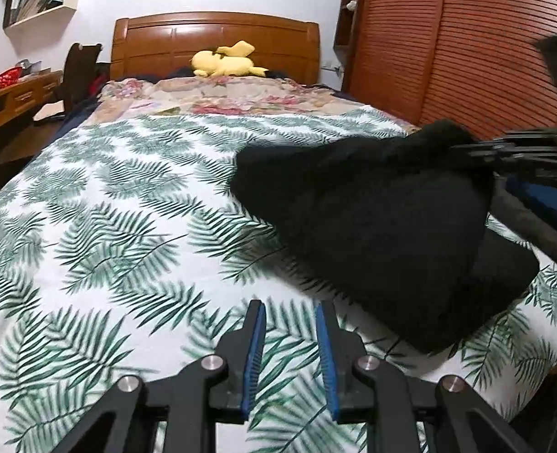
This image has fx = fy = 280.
Does the spot at 298,121 or the spot at 367,184 sit farther from the camera?
Answer: The spot at 298,121
So which is further, the spot at 443,398 or the spot at 84,96?
Answer: The spot at 84,96
Can you tell me which is farther away, the spot at 154,255 or the spot at 82,387?
Answer: The spot at 154,255
Need depth of the spot at 292,284 from the camera.
Answer: Approx. 296 millimeters
If you stretched a string from the spot at 84,96 straight to the spot at 292,284, how long would it be?
Answer: Approx. 1488 millimeters
Using depth, how far is the spot at 298,121 from the spot at 367,184?
Answer: Approx. 754 millimeters
